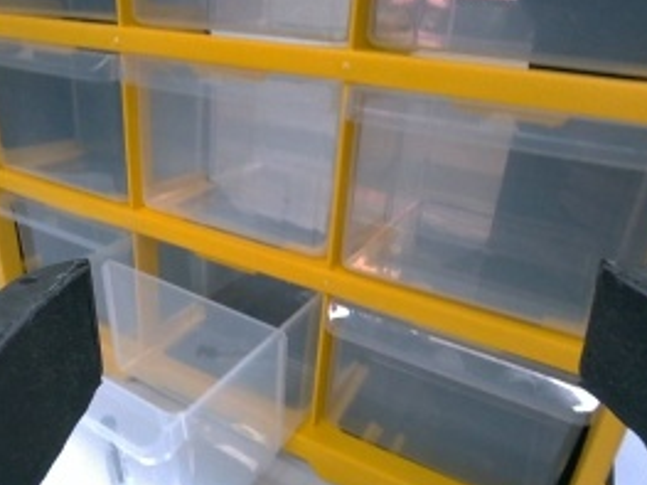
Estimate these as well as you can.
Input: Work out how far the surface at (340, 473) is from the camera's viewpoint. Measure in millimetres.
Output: It's 274 mm away.
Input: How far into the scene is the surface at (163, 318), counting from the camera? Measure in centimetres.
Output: Estimated at 27.1 cm.
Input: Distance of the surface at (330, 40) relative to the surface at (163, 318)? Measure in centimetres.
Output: Straight line: 15.7 cm.
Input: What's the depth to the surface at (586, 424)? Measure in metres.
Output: Looks like 0.223 m.
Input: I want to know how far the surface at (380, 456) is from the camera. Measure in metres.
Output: About 0.270 m from the camera.
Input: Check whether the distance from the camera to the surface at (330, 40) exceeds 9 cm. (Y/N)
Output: Y
